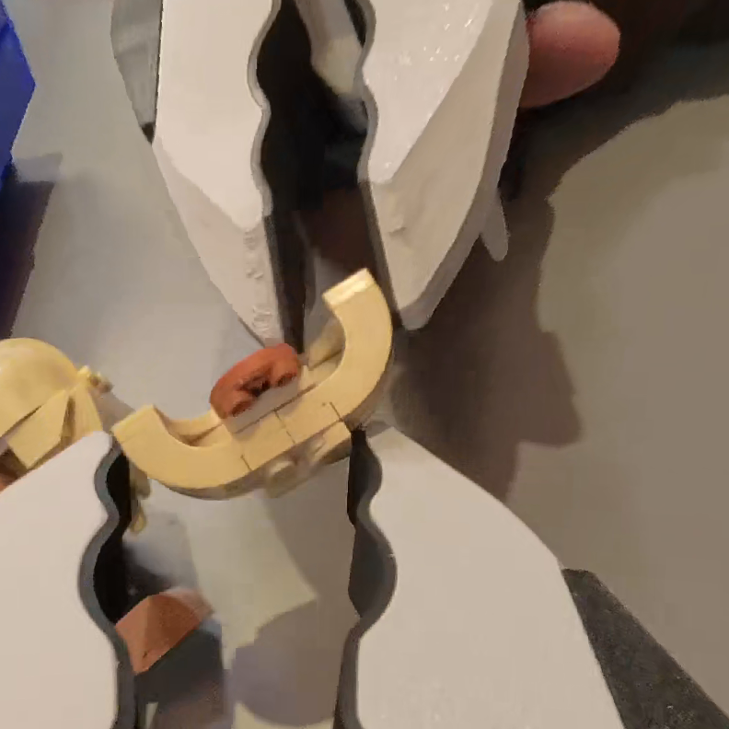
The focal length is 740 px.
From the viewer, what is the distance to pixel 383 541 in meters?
0.10

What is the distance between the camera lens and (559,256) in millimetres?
261

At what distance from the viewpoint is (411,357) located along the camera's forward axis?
0.770ft

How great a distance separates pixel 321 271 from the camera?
0.25m

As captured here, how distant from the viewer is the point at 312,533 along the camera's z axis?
195 mm

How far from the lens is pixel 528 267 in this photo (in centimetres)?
25.9

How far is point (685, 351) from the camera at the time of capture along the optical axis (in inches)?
9.20

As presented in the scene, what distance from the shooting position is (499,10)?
0.14 meters

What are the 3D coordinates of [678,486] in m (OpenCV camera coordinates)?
(0.078, 0.034, 0.204)

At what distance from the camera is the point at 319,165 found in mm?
204
